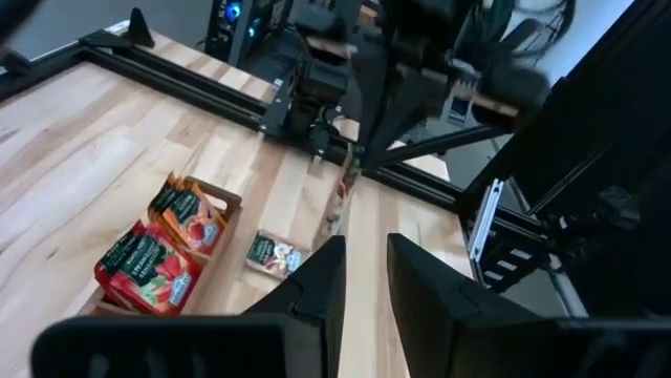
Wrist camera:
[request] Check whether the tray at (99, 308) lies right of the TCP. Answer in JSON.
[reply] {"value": false}
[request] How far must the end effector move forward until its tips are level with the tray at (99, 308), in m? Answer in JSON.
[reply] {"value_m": 0.129}
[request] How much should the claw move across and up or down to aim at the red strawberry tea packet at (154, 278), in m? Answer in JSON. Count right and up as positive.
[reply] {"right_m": -0.172, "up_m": -0.119}
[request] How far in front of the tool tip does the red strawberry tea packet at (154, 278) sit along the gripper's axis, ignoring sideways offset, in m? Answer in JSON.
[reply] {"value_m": 0.158}
